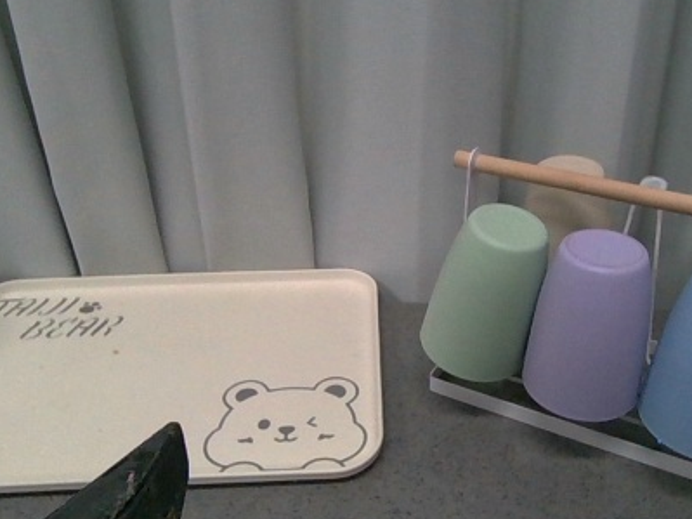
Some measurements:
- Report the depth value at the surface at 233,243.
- The distance from the camera to the surface at 233,243 comes out to 67.0 cm.
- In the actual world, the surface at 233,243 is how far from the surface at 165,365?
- The straight-line distance between the surface at 233,243 and the surface at 165,365 is 14.0 cm.
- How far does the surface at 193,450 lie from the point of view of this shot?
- The surface at 193,450 is at a depth of 49.3 cm.
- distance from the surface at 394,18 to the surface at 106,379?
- Taking depth into account, the surface at 394,18 and the surface at 106,379 are 36.9 cm apart.
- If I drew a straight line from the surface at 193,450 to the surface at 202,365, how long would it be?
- The Euclidean distance from the surface at 193,450 to the surface at 202,365 measures 10.2 cm.
